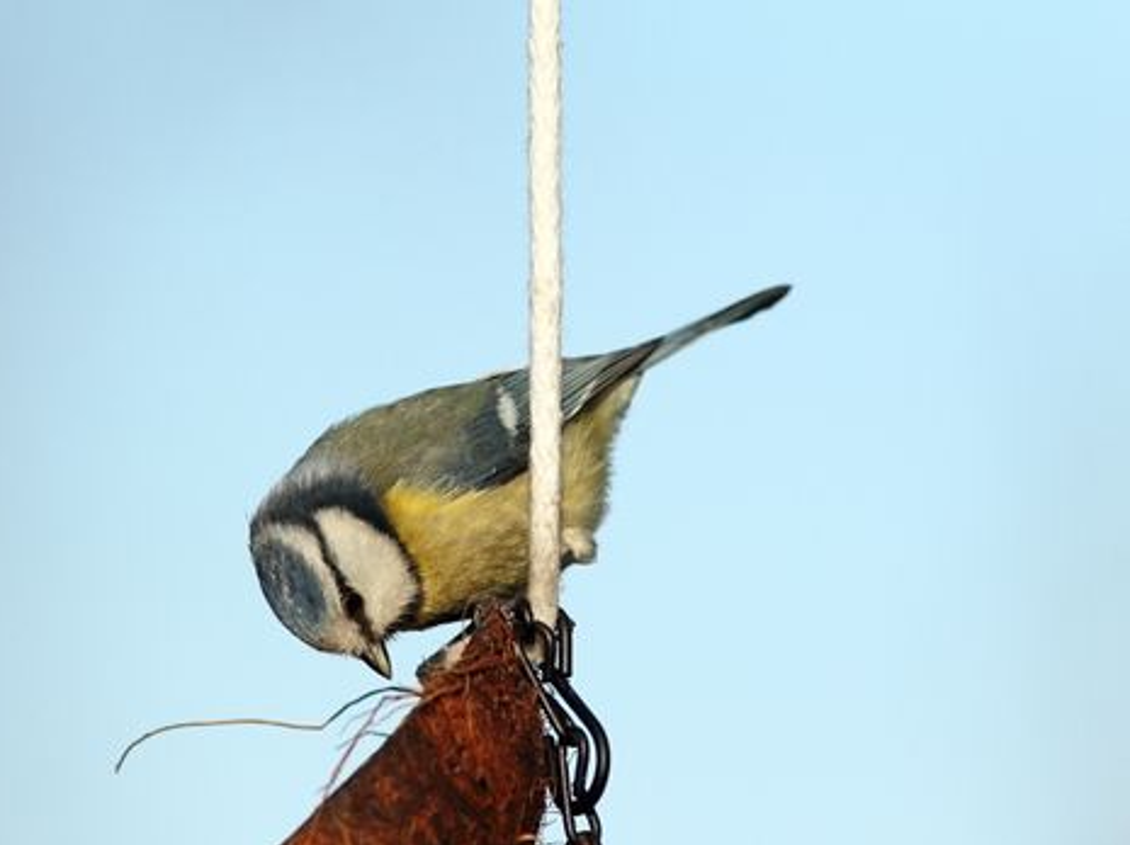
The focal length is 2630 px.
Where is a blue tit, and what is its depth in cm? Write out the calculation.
Location: (441, 501)
Edge pixels: (270, 603), (786, 292)
Span in the image = √((786 - 270)² + (603 - 292)²) = 602 px
Physical span ≈ 9.7 cm
Distance = focal length · physical span / span in the image = 2630 · 9.7 / 602 = 42.4 cm
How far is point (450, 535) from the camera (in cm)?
42.2
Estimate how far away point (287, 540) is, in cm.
40.5
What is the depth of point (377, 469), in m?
0.429
